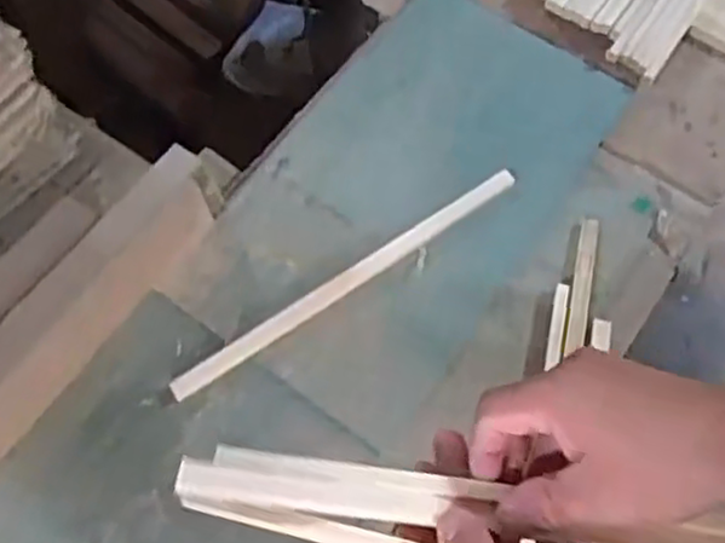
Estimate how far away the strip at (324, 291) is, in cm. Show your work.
Opposite edges: (171, 393), (513, 176)
Real size ≈ 30.1 cm
Size in pixels = √((513 − 171)² + (393 − 176)²) = 405 px
Focal length ≈ 830 px
Distance from the camera = focal length × real size ÷ size in pixels = 830 × 30.1 ÷ 405 = 61.7 cm
